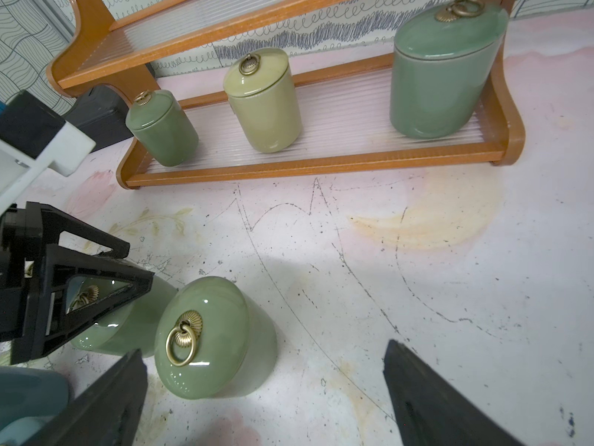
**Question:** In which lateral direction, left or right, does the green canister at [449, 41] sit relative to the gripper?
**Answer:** Right

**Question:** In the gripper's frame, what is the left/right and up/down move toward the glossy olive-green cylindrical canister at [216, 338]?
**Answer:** Left by 1.2 in, then down by 1.9 in

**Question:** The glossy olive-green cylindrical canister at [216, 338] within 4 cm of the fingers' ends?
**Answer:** No

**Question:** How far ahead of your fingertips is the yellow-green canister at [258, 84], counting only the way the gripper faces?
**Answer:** 9.0 in

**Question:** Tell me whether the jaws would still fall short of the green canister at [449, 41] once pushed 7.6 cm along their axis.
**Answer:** Yes

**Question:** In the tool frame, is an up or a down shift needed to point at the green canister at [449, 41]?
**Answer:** Up

